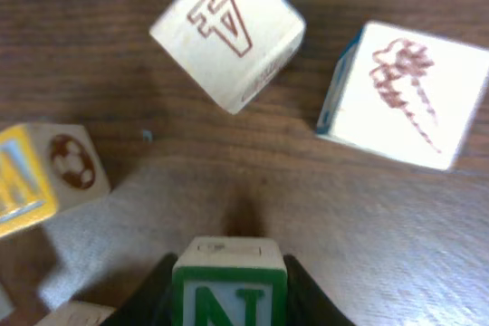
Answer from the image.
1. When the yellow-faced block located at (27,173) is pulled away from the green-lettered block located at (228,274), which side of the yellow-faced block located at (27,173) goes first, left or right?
Left.
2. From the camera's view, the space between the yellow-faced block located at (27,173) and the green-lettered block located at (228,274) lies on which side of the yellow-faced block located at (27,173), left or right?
Right.
